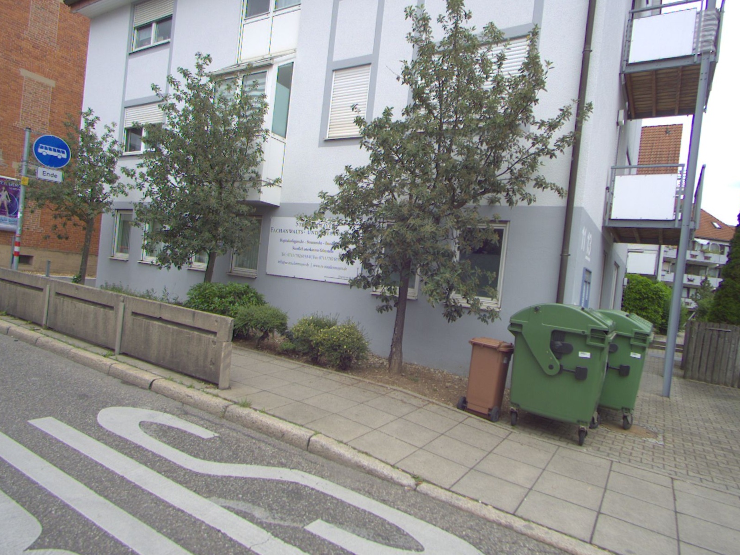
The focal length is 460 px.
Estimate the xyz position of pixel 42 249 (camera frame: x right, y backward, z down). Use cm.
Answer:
(-1273, -1819, -103)

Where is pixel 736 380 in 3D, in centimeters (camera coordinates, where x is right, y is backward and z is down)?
(780, -944, 210)

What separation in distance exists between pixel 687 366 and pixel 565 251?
24.9 feet

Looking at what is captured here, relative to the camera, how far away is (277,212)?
32.5ft

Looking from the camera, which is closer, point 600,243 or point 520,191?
point 520,191

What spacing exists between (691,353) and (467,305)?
615 centimetres

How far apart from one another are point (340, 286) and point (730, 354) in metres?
8.46

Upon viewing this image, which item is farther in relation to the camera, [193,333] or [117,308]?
[117,308]

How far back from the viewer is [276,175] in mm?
9730

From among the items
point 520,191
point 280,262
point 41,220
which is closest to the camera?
point 520,191

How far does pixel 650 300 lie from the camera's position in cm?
1982

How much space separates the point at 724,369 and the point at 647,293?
11.3 metres

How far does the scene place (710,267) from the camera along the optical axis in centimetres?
5496

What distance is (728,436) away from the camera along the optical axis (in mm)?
5843

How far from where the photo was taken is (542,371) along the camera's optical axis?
4919 millimetres

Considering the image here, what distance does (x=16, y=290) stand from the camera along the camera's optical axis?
8152 mm

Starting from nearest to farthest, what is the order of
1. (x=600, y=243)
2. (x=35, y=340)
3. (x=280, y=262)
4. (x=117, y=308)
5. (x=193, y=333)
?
(x=193, y=333) < (x=117, y=308) < (x=35, y=340) < (x=600, y=243) < (x=280, y=262)

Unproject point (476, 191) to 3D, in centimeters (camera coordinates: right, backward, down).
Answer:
(149, -636, -115)

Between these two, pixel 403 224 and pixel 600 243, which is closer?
pixel 403 224

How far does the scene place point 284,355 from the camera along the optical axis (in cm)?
746

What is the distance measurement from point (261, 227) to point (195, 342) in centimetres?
519

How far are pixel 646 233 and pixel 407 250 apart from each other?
6.51 m

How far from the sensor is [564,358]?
15.8ft
